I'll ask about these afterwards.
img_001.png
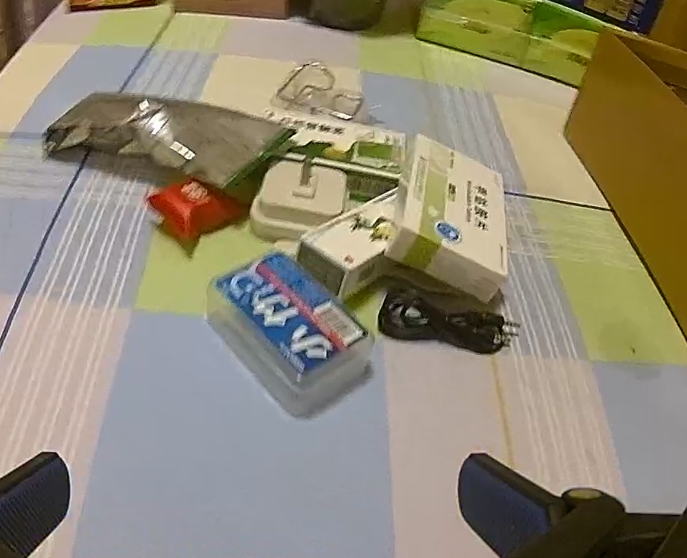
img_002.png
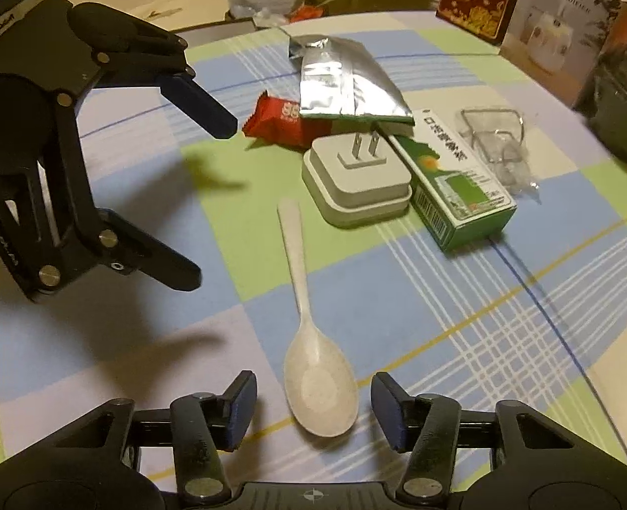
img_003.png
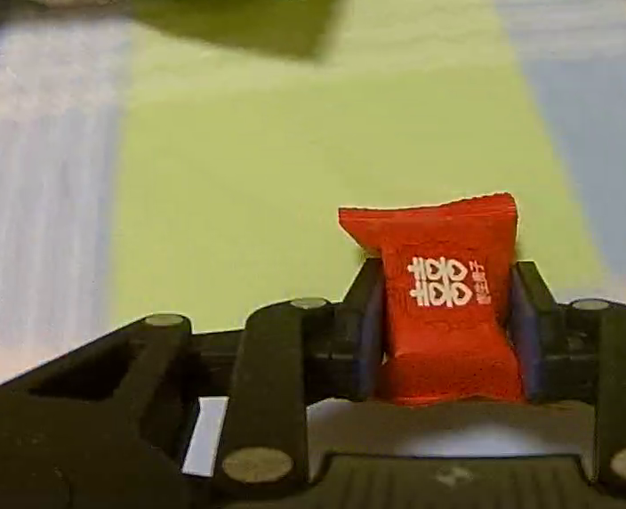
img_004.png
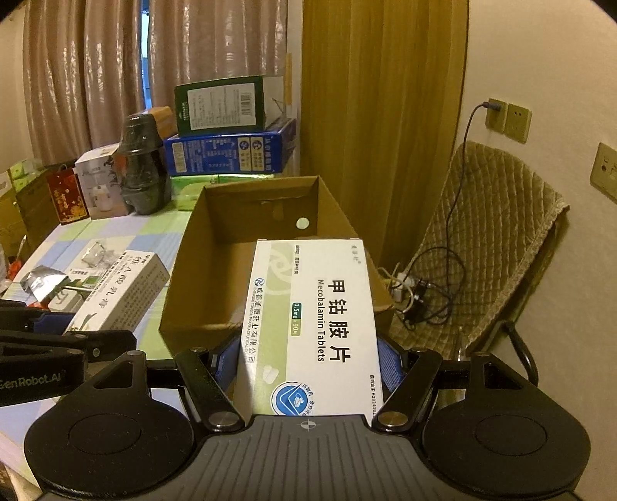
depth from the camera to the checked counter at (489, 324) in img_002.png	0.205 m.
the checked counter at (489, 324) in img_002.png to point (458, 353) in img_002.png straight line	0.031 m.
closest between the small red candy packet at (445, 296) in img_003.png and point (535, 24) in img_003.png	The small red candy packet at (445, 296) in img_003.png.
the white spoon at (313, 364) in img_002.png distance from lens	0.163 m.
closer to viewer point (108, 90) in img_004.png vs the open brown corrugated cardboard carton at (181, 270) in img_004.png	The open brown corrugated cardboard carton at (181, 270) in img_004.png.
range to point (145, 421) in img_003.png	0.079 m.
